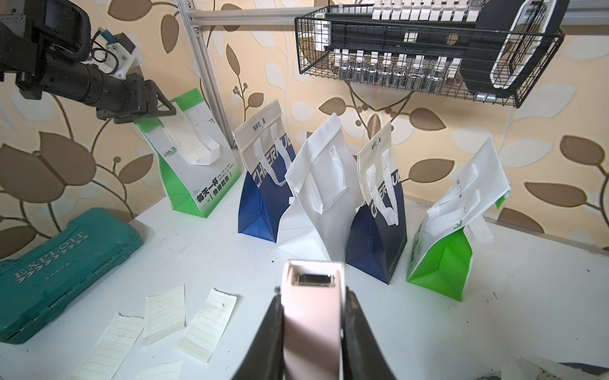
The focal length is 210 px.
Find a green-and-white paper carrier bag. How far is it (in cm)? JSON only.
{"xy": [197, 177], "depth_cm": 57.9}
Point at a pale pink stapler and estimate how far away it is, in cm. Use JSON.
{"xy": [313, 323], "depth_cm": 7.3}
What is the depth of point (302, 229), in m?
0.448
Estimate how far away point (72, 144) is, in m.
0.515
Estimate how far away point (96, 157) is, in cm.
56.2
